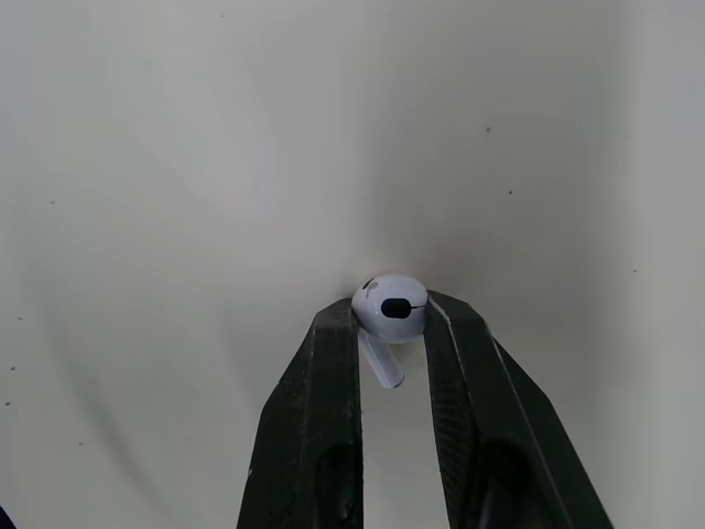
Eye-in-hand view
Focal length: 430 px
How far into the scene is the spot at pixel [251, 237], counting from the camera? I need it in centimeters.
9.7 centimetres.

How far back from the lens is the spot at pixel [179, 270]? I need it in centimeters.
10.0 centimetres.

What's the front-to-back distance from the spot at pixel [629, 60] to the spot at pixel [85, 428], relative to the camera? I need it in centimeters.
3.1 centimetres.

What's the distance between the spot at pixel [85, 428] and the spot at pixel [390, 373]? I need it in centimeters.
8.7 centimetres.

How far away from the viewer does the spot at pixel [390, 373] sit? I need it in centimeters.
10.1 centimetres.

